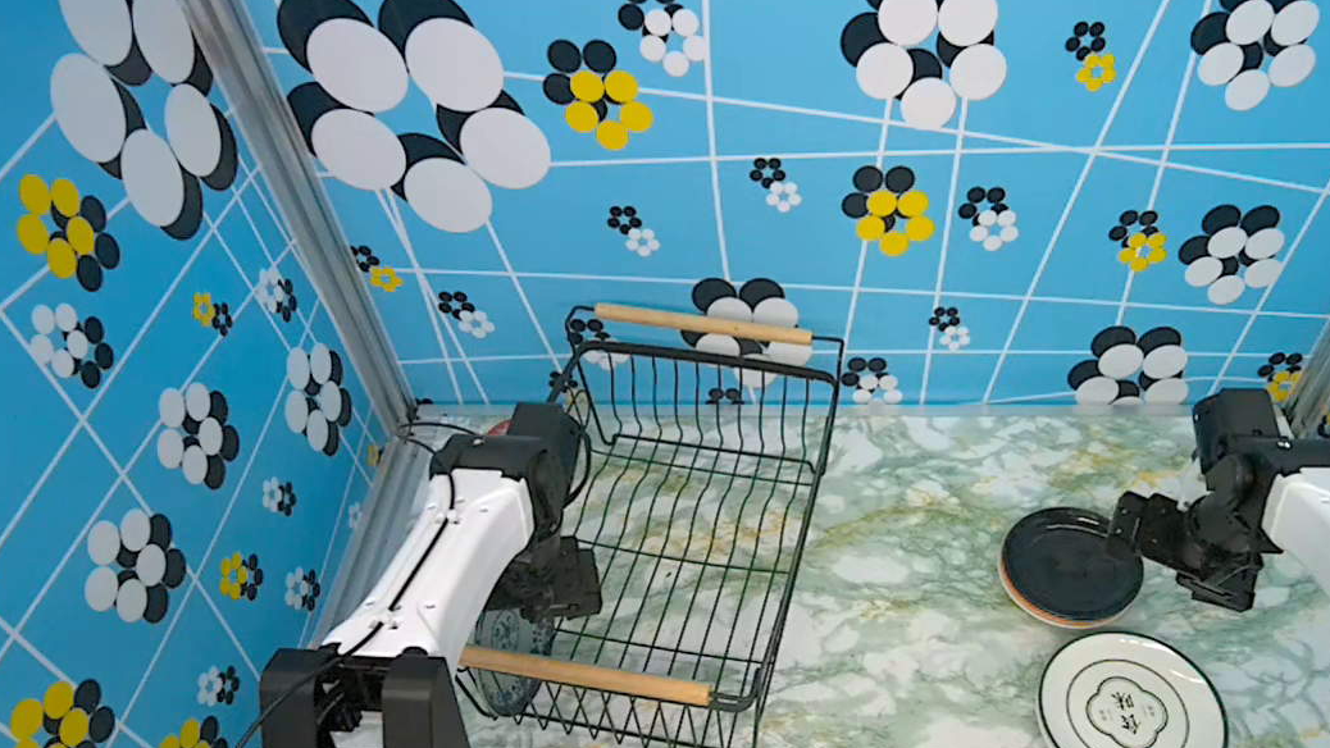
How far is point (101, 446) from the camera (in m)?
0.743
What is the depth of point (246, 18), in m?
0.873
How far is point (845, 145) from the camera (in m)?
0.984
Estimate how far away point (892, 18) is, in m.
0.891
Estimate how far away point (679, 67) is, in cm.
92.3
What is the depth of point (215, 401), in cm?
89.4
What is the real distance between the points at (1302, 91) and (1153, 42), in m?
0.162
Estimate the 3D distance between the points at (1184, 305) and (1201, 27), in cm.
32.9
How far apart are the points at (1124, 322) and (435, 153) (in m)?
0.820
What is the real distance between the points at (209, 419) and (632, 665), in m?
0.463
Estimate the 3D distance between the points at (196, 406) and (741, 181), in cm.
57.6
